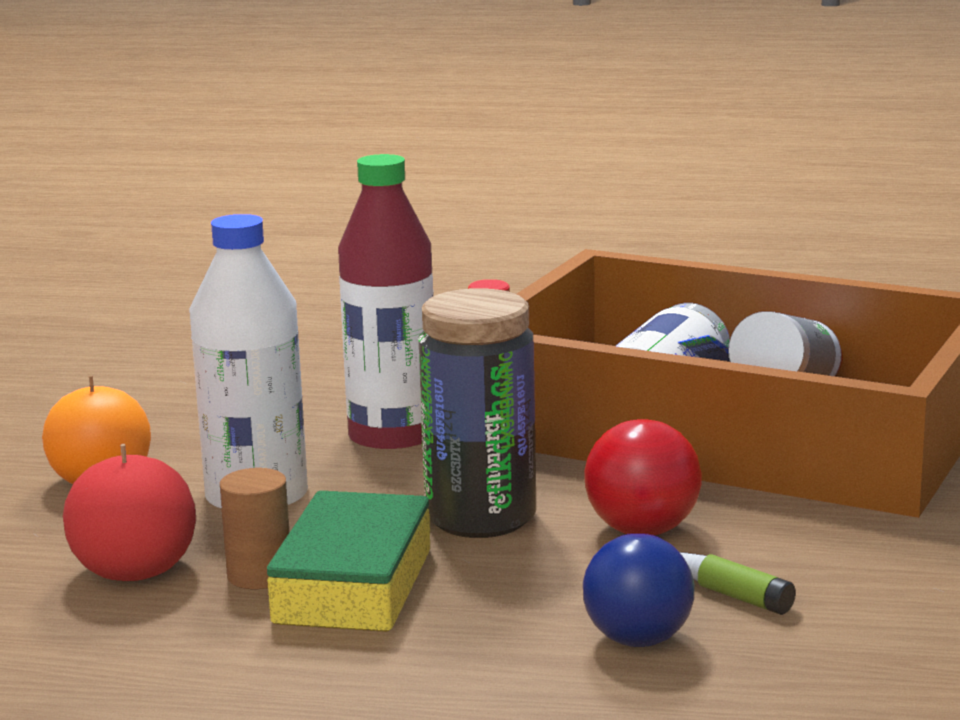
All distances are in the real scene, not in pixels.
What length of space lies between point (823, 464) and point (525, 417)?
185mm

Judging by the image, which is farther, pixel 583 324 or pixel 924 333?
pixel 583 324

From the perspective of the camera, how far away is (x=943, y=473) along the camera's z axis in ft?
3.67

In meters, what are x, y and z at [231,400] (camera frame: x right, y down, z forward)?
(-0.146, 0.024, 1.084)

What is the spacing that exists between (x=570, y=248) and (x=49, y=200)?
0.55 m

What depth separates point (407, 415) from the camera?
1188 mm

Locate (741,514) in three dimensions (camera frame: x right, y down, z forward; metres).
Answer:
(0.154, 0.091, 1.085)

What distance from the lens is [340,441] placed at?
1.21m

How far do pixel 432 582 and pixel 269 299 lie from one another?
195mm

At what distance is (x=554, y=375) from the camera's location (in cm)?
115.7

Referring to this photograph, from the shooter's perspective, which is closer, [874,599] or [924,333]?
[874,599]

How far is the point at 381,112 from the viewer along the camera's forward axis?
216.1 centimetres

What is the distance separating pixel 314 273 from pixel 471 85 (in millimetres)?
792

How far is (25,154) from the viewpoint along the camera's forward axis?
200.6cm

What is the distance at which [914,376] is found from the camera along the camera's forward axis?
124.8 centimetres

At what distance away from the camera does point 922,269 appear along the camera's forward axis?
1529mm

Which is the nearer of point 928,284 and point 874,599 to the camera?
point 874,599
